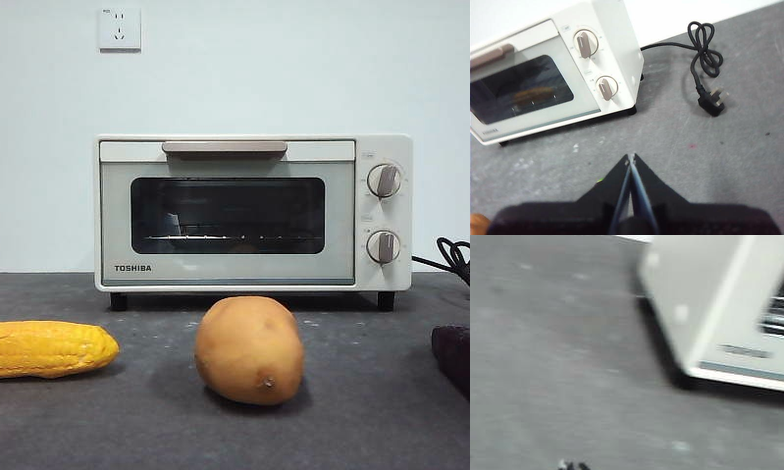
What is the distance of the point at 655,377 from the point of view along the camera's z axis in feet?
1.423

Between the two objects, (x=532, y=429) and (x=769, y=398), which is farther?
(x=769, y=398)

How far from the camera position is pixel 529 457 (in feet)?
0.995

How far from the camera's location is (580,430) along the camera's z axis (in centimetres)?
34.1

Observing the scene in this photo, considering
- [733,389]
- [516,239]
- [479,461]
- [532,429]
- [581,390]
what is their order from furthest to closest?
[516,239] → [733,389] → [581,390] → [532,429] → [479,461]

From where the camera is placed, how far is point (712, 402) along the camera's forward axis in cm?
42.3

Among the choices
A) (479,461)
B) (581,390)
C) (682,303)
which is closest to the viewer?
(479,461)

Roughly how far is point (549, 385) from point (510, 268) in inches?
8.66

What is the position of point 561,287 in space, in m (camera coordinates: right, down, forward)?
(-0.071, -0.070, 0.542)

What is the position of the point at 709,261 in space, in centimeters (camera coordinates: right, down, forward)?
(6.0, -6.8, 38.9)

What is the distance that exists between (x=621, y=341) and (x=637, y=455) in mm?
157

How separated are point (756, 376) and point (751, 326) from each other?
47 millimetres

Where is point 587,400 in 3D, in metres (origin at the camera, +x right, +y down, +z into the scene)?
(-0.030, 0.036, 0.374)

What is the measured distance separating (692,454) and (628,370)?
103mm

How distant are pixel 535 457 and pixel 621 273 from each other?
36.6cm

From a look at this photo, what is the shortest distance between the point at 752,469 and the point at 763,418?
0.244 feet

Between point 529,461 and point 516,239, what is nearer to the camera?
point 529,461

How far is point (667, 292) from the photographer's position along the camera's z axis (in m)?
0.460

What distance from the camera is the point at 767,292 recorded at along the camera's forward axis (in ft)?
1.214

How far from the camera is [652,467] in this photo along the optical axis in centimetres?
33.1

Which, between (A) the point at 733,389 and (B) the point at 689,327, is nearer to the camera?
(B) the point at 689,327

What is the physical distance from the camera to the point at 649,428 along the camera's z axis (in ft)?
1.203

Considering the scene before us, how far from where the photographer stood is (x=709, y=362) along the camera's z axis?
39.5cm
